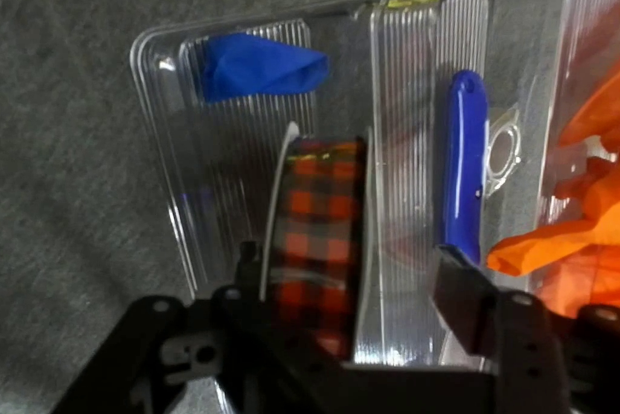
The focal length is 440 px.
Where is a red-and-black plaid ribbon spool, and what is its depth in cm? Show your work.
Pixel: (320, 236)
Opposite edges: (266, 241), (361, 250)
Apparent size = √((361 - 266)² + (250 - 241)²) = 95 px
Actual size ≈ 3.0 cm
Distance = focal length · actual size / apparent size = 440 · 3.0 / 95 = 13.9 cm
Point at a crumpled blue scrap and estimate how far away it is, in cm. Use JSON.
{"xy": [262, 66], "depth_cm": 15.8}
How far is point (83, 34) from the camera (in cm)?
14.1
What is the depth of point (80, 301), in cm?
16.5
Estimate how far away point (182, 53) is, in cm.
16.1
